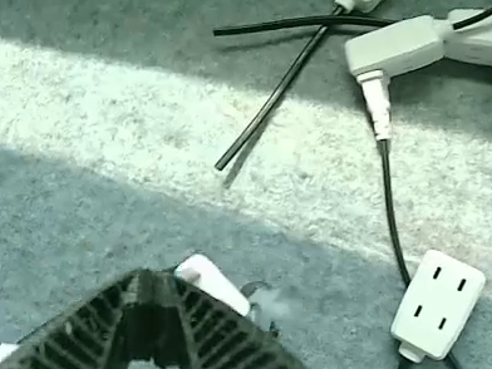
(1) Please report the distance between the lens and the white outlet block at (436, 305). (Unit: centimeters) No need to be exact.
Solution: about 28 cm
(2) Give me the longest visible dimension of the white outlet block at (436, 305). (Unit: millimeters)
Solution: about 49 mm
